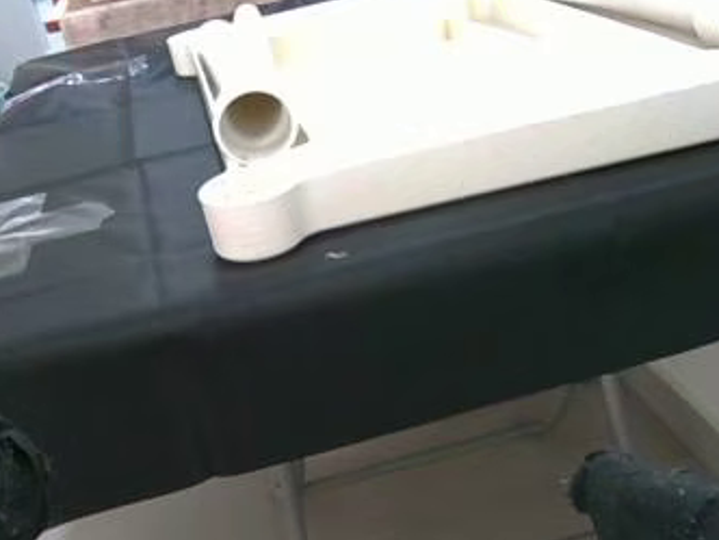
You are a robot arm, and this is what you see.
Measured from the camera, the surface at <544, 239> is 49.6 cm away.
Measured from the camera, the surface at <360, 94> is 72.1 cm away.
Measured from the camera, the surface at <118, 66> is 106.4 cm away.
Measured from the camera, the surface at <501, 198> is 52.7 cm away.
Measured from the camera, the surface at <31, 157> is 78.0 cm away.
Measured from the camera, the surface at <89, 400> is 47.1 cm away.
